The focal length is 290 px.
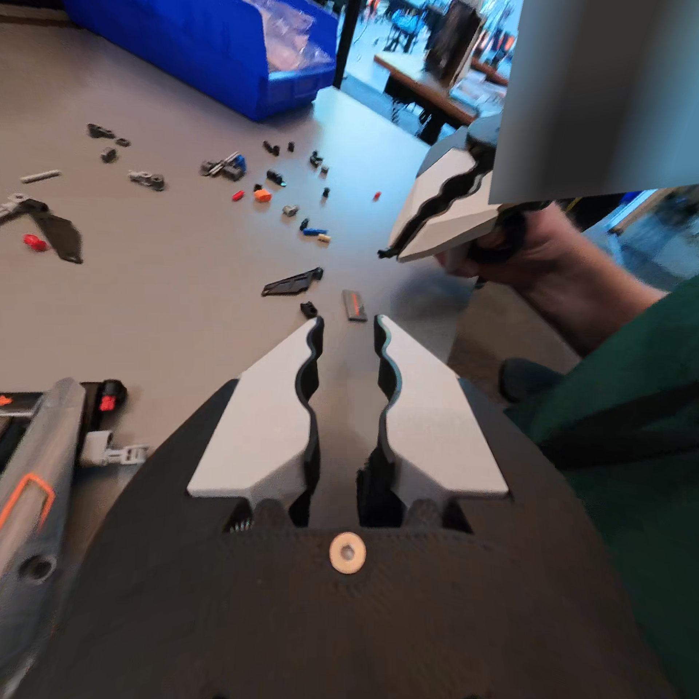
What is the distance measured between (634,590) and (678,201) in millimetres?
4831

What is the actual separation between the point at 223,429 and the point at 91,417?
104 millimetres

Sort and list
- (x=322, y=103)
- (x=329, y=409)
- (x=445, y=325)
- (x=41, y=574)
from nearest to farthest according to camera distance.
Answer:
(x=41, y=574), (x=329, y=409), (x=445, y=325), (x=322, y=103)

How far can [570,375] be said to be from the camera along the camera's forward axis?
0.219 m

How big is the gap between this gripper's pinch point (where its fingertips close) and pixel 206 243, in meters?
0.158

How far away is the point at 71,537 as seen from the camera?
0.392ft

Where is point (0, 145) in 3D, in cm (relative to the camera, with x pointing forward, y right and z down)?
(22.0, -26.2, -15.3)

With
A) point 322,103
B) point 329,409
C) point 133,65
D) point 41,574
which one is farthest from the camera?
point 322,103

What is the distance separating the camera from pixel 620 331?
0.207 metres

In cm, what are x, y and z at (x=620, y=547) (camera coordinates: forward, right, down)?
(12.5, 11.5, 8.4)

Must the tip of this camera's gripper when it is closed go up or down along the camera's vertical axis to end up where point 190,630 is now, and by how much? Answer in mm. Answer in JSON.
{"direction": "down", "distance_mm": 55}

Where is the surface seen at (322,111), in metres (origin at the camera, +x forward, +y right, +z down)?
(0.482, -0.045, -0.392)

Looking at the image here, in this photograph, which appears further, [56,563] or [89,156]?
[89,156]

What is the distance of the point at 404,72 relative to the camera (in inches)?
50.90

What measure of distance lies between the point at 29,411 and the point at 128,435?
0.037 m

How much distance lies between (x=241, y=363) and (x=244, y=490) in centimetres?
13.5

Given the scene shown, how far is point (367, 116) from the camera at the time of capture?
0.544 m

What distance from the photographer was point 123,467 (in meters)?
0.138

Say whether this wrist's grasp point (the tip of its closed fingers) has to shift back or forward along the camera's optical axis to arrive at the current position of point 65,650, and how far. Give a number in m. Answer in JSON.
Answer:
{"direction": "back", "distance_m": 0.109}

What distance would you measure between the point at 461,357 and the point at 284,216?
4.294 feet

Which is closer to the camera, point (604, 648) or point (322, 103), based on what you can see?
point (604, 648)

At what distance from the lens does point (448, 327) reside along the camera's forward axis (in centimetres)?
27.5

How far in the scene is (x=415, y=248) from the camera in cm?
17.4

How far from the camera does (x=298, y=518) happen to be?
15.0 centimetres

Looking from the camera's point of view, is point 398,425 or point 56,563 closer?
point 398,425

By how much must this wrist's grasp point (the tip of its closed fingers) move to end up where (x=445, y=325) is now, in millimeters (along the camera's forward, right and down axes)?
(124, 91, -7)

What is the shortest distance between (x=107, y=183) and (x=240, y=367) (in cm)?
19.7
